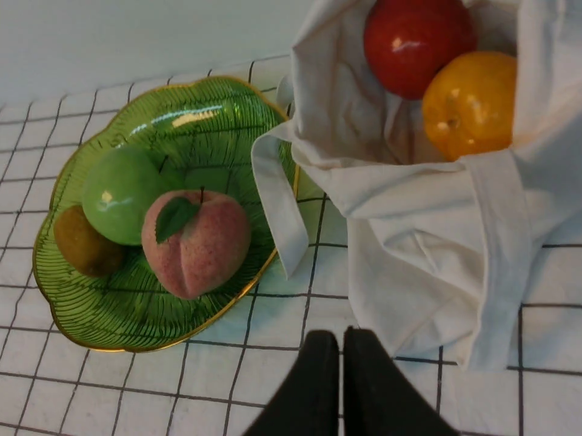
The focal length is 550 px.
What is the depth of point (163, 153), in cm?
50.1
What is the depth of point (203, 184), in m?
0.48
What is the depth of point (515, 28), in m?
0.39
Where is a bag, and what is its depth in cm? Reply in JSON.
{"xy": [437, 241], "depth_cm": 37.9}
